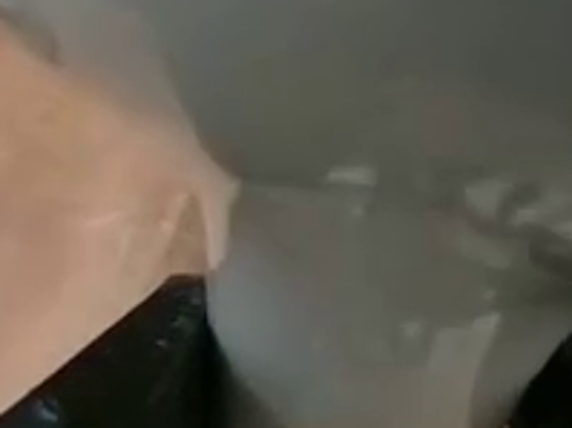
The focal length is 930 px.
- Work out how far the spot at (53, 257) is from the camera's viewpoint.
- about 8.4 in
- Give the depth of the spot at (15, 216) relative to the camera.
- about 8.6 in
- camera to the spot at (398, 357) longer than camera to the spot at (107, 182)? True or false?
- false
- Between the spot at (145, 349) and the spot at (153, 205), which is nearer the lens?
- the spot at (145, 349)
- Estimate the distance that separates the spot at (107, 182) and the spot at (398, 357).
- about 6.8 in
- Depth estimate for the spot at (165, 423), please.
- about 3.0 in
